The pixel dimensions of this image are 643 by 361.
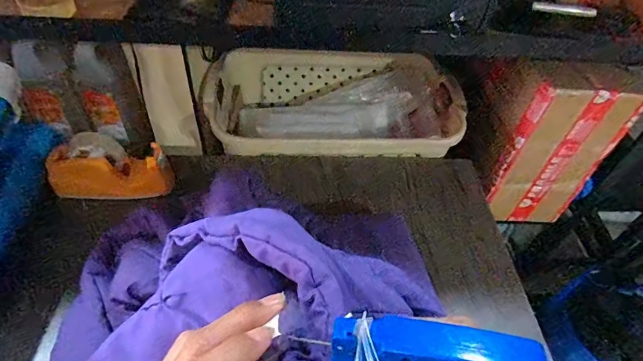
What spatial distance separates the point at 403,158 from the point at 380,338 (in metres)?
0.678

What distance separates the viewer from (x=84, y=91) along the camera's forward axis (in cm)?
93.6

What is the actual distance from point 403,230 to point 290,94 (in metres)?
0.596

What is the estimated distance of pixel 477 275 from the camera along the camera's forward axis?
69.4cm

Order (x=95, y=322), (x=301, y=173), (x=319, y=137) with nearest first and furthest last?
(x=95, y=322) < (x=301, y=173) < (x=319, y=137)

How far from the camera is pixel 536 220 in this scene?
99.7cm

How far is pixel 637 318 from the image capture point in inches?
40.83

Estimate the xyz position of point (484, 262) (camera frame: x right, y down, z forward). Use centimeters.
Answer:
(27.9, 14.1, 70.0)

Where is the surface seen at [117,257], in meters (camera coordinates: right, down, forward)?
(-0.273, 0.103, 0.541)

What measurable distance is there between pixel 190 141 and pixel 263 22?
0.368m

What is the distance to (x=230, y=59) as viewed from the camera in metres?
1.029

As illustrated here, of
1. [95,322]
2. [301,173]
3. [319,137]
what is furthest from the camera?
[319,137]

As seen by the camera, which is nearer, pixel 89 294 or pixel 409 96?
pixel 89 294

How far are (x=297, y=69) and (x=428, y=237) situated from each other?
1.927ft

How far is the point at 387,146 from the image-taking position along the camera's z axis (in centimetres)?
86.6

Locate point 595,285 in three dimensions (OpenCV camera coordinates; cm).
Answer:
(73.4, 28.3, 110.0)

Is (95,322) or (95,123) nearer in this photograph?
(95,322)

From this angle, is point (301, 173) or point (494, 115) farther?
point (494, 115)

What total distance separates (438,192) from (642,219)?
1417 mm

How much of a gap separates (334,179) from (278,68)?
432 mm

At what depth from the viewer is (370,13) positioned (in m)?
0.646

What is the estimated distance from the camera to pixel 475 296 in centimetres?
68.1

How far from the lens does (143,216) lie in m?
0.574
